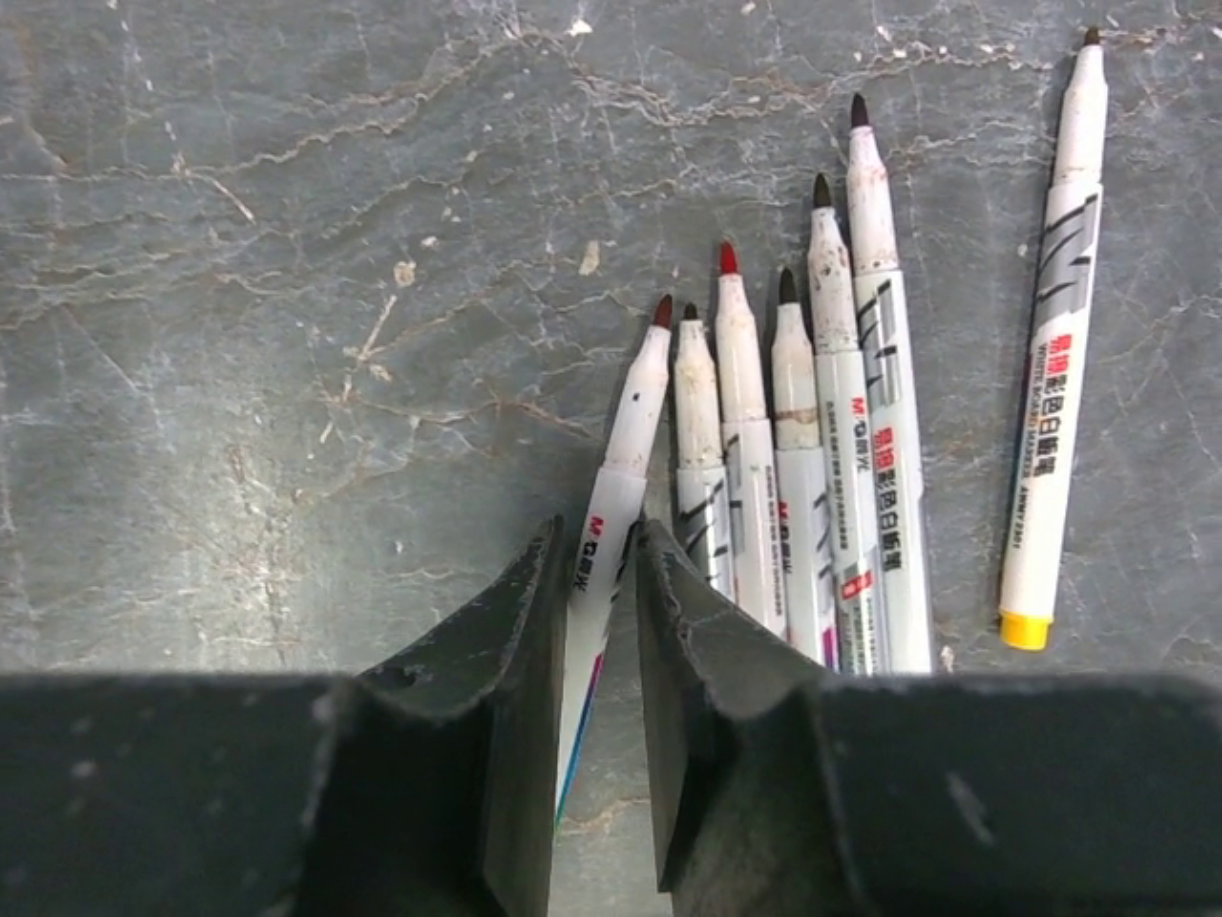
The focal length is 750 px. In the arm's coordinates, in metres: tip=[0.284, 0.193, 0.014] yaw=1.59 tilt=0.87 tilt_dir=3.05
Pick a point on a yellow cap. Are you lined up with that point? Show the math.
Yellow cap: at (1024, 631)
Spot straight below the gripper: (601, 545)
Offset right in the picture ≈ 0.092 m
Offset up in the picture ≈ -0.021 m
Picture right, in the arm's axes = (cos(yaw), sin(yaw)) = (cos(1.59), sin(1.59)) = (-0.019, 1.000)
Picture up, in the arm's axes = (-sin(yaw), cos(yaw)) = (-1.000, -0.019)
Move = offset right * picture right + offset up * picture up = 0.092 * (-0.019, 1.000) + (-0.021) * (-1.000, -0.019) = (0.019, 0.092) m
Target = tip + move = (0.284, 0.193) + (0.019, 0.092) = (0.303, 0.285) m
Length of the move = sqrt(0.019^2 + 0.092^2) = 0.094 m
Lined up (within 0.02 m)? 0.094 >= 0.02, so no
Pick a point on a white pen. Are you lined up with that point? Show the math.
White pen: at (1075, 195)
Spot straight below the gripper: (601, 545)
Offset right in the picture ≈ 0.099 m
Offset up in the picture ≈ 0.072 m
Picture right, in the arm's axes = (cos(yaw), sin(yaw)) = (cos(1.59), sin(1.59)) = (-0.019, 1.000)
Picture up, in the arm's axes = (-sin(yaw), cos(yaw)) = (-1.000, -0.019)
Move = offset right * picture right + offset up * picture up = 0.099 * (-0.019, 1.000) + 0.072 * (-1.000, -0.019) = (-0.074, 0.098) m
Target = tip + move = (0.284, 0.193) + (-0.074, 0.098) = (0.210, 0.291) m
Length of the move = sqrt((-0.074)^2 + 0.098^2) = 0.123 m
Lined up (within 0.02 m)? 0.123 >= 0.02, so no
